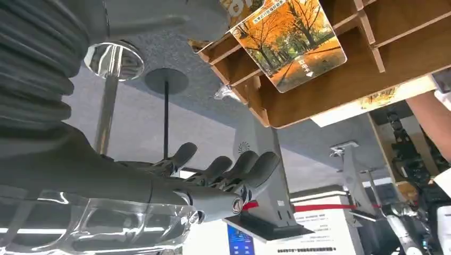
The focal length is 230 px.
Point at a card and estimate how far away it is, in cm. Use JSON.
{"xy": [285, 35], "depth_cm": 15.4}
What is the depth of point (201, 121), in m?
2.11
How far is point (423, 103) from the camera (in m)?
0.61
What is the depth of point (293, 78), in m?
0.18
